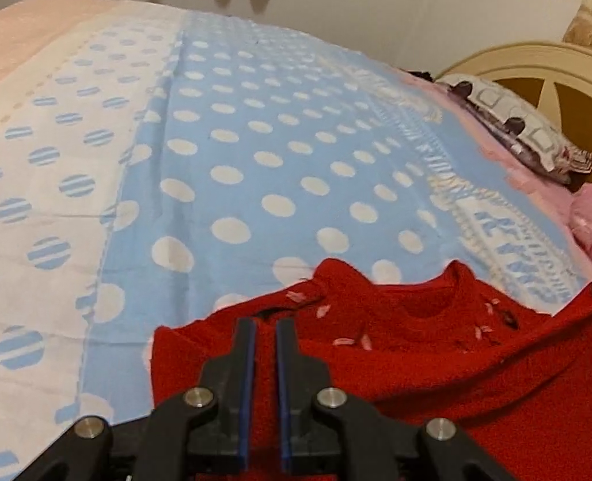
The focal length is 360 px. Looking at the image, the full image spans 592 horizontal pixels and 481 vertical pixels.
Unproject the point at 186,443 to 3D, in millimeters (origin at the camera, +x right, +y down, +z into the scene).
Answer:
(-21, 41, 60)

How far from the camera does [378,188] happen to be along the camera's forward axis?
386 mm

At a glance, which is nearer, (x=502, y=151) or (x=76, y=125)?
(x=76, y=125)

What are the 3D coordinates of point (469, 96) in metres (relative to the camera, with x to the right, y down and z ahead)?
(0.634, -0.513, 1.085)

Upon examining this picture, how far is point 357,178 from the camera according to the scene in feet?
1.27

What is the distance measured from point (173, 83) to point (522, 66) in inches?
58.10

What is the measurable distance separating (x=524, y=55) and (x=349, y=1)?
1.07 meters

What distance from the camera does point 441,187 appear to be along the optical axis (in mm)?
467

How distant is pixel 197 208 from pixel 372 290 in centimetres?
14.5

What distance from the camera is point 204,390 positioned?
7.4cm

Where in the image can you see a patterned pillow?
[518, 124]

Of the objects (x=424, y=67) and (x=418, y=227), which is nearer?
(x=418, y=227)

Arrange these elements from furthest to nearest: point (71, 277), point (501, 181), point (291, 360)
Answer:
point (501, 181), point (71, 277), point (291, 360)

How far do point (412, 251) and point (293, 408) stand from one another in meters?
0.28

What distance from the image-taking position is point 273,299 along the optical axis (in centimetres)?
20.9

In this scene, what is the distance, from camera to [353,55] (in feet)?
3.50

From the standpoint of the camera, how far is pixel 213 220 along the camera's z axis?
0.860ft

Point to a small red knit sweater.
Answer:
(449,366)

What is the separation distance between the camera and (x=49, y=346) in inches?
5.81
